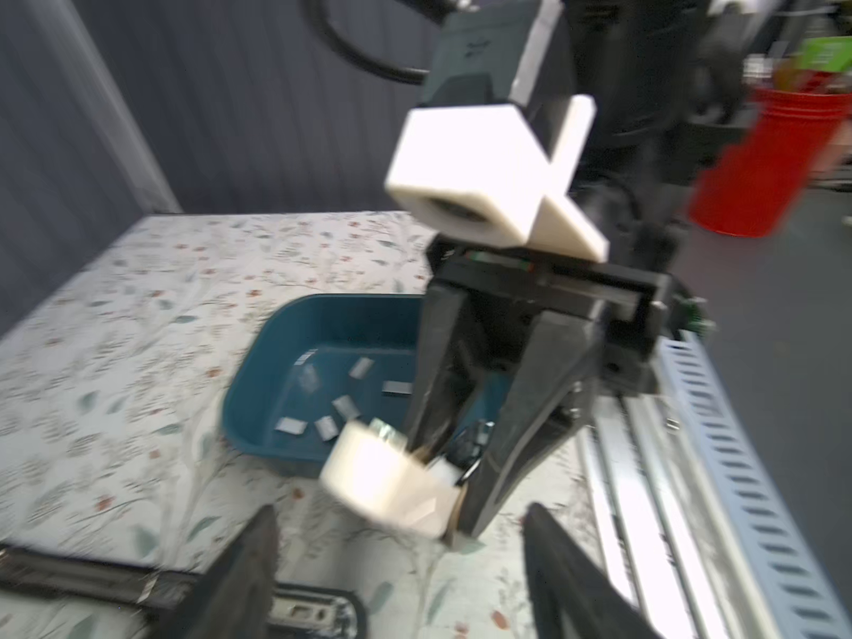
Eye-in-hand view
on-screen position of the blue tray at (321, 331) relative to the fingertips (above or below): above
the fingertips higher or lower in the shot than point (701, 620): higher
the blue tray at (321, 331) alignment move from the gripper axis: left by 8.0 centimetres, then down by 9.9 centimetres
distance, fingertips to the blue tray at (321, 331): 31.1 centimetres
